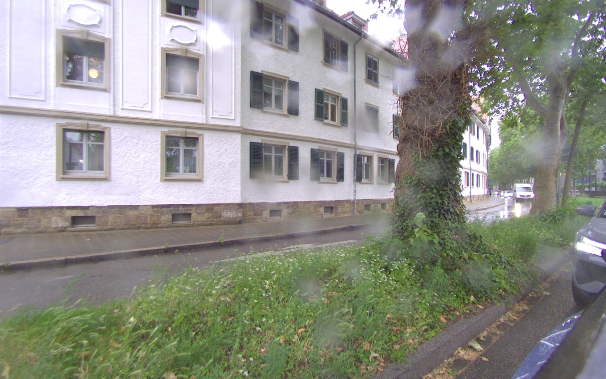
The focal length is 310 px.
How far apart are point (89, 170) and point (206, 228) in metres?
4.47

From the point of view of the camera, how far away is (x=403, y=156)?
16.7ft

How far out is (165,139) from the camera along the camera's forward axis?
11.8 meters

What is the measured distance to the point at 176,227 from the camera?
1152 cm

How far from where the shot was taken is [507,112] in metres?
19.1

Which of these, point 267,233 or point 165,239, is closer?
point 165,239

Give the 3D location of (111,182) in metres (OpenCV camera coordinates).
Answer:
(-6.56, -0.13, 10.98)

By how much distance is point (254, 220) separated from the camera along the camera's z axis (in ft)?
44.0

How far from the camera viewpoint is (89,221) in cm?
1077

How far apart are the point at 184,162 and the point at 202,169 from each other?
94 cm

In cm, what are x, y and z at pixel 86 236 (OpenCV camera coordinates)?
(-649, 150, 959)

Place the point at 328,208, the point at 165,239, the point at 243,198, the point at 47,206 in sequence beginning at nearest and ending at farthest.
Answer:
the point at 165,239 → the point at 47,206 → the point at 243,198 → the point at 328,208

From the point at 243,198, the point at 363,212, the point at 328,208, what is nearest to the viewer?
the point at 243,198

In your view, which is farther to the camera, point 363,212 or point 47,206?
point 363,212

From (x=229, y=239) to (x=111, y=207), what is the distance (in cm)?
476

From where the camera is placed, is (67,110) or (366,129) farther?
(366,129)

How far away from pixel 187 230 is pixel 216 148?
3.36 meters

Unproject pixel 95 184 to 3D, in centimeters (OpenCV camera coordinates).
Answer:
(-700, -5, 1078)

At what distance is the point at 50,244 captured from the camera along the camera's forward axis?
8.43 metres

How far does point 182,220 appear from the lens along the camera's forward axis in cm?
1199

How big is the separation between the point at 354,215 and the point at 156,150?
10204 mm

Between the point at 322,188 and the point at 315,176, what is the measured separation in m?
0.82

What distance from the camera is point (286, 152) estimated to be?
47.6ft
